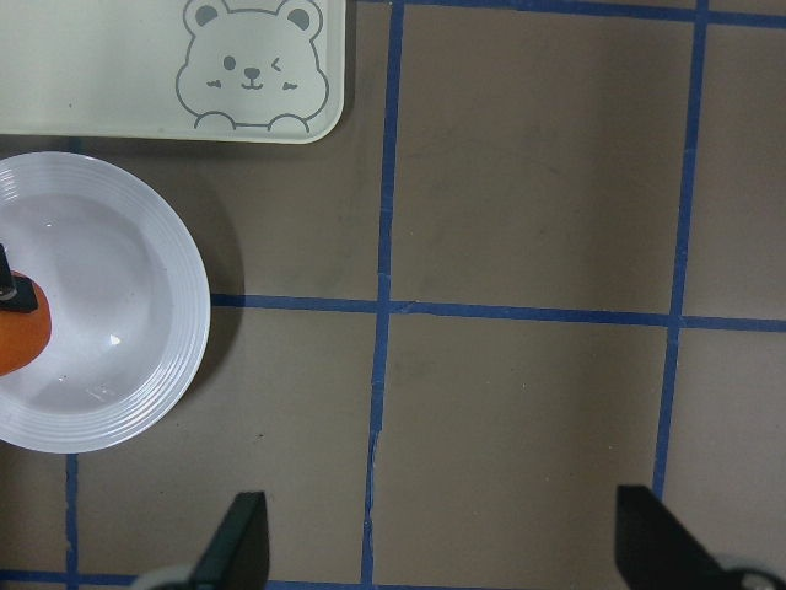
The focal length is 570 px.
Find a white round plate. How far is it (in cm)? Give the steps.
Location: (113, 258)
Edges: (105, 162), (105, 446)
Apparent size = 446 − 162 = 284 px
Real size ≈ 21.7 cm
Depth = focal length × real size / apparent size = 570 × 21.7 / 284 = 43.6 cm
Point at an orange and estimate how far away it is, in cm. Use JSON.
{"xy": [26, 332], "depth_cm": 34.5}
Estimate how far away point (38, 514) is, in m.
0.466
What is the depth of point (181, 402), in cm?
46.1
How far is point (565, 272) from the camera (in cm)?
45.9
